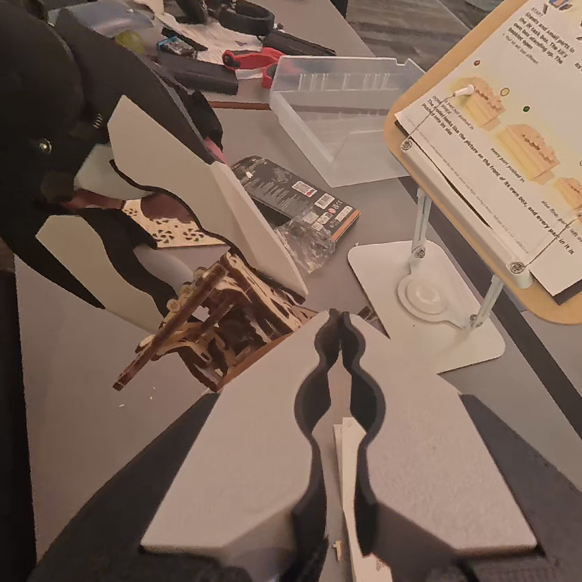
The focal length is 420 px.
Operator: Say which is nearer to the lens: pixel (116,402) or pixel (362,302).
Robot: The closer one is pixel (116,402).
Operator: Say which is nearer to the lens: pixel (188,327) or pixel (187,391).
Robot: The closer one is pixel (188,327).
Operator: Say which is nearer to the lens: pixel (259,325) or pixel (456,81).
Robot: The closer one is pixel (259,325).
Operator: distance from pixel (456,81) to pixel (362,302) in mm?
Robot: ~272 mm
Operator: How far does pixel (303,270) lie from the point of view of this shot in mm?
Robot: It's about 573 mm away.
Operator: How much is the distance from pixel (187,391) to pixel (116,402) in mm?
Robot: I get 65 mm.
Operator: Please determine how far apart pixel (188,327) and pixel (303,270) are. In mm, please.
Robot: About 407 mm apart.
